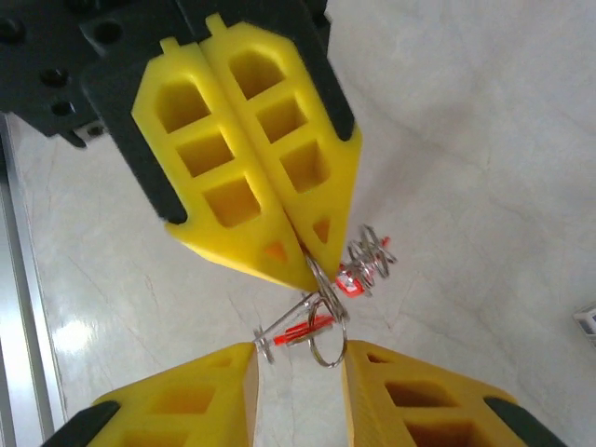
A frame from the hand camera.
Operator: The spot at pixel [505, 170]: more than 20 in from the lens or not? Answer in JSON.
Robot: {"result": false}
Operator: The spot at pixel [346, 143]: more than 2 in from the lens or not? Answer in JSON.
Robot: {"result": true}
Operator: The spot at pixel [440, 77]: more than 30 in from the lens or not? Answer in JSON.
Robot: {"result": false}
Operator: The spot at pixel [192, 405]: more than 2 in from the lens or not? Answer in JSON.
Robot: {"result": true}
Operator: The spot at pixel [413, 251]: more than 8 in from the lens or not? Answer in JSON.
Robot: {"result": true}
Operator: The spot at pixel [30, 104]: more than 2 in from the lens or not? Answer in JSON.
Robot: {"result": true}
